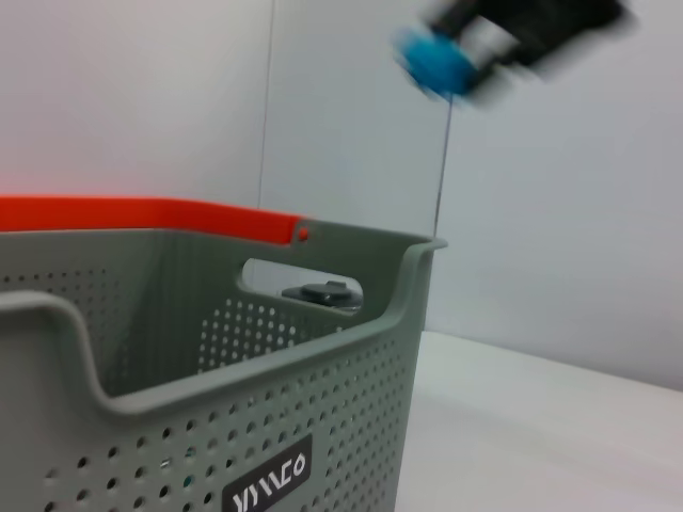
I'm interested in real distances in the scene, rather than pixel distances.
Operator: Give an estimate of the distance between the spot at column 526, row 326 and the spot at column 617, row 412. A rough figure will do. Answer in a sentence.
Robot: Measured point to point, the spot at column 526, row 326 and the spot at column 617, row 412 are 21 cm apart.
Operator: If I'm looking through this camera, how far away is the spot at column 620, row 38? A rough figure will do. Answer in a sentence.
Robot: Along the camera's viewing axis, the spot at column 620, row 38 is 81 cm out.
Operator: Estimate the distance that separates the spot at column 539, row 175 and the spot at column 48, row 232. A rough figure will do. Answer in a sentence.
Robot: The distance of the spot at column 539, row 175 from the spot at column 48, row 232 is about 64 cm.
Operator: The spot at column 645, row 421 and the spot at column 505, row 243: which one is nearer to the camera? Answer in a sentence.
Robot: Between the spot at column 645, row 421 and the spot at column 505, row 243, the lens is nearest to the spot at column 645, row 421.
Operator: Determine the distance from the spot at column 645, row 421 to the spot at column 505, row 243. A rough figure will do. Answer in a sentence.
Robot: The spot at column 645, row 421 and the spot at column 505, row 243 sit about 30 cm from each other.
Operator: Of the spot at column 539, row 175 and the spot at column 617, row 412, which one is farther from the camera? Answer in a sentence.
Robot: Of the spot at column 617, row 412 and the spot at column 539, row 175, the one farther from the camera is the spot at column 539, row 175.
Operator: Which lies at a shorter distance from the camera: the spot at column 48, row 232 or the spot at column 526, row 326? Answer in a sentence.
Robot: Checking the spot at column 48, row 232 against the spot at column 526, row 326, the one with less depth is the spot at column 48, row 232.
